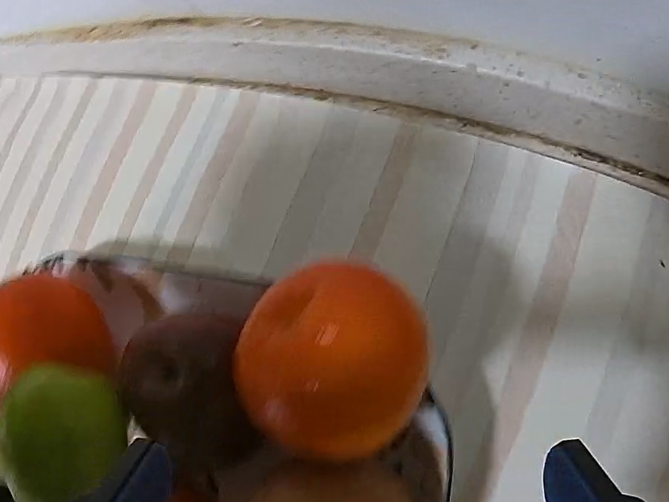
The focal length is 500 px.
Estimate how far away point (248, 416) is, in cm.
17.7
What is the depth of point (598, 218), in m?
0.204
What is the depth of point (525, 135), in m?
0.220
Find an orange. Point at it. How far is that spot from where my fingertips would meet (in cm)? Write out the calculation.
Where the fingertips would meet: at (360, 445), depth: about 12.9 cm
Orange: at (334, 350), depth: about 14.2 cm
Forward = object depth - fingertip depth = 14.2 - 12.9 = 1.3 cm
Right of the fingertips: about -0.7 cm
Down from the fingertips: about -2.4 cm
Straight-line distance = sqrt(forward^2 + right^2 + down^2) = sqrt(1.3^2 + (-0.7)^2 + (-2.4)^2) = 2.8 cm
